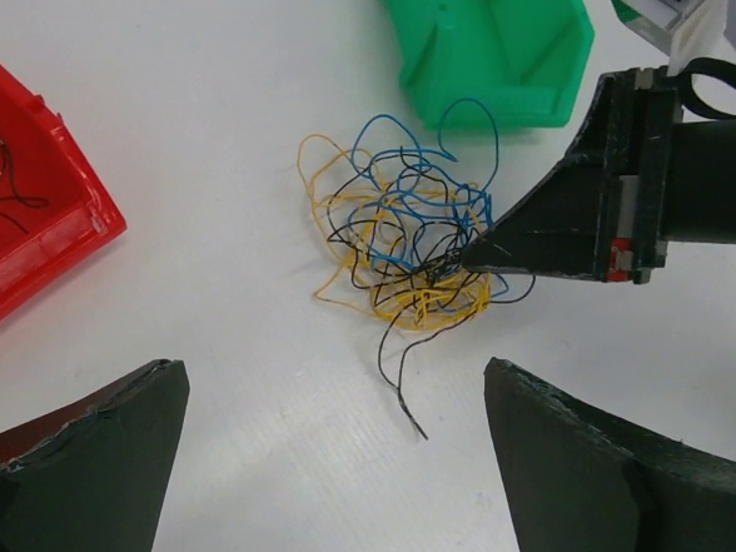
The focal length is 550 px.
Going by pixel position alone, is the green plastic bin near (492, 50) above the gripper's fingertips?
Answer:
Yes
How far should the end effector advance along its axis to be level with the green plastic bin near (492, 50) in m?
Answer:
0.382 m
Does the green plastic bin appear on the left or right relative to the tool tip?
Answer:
Right
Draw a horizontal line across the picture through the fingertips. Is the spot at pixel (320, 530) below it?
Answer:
Yes
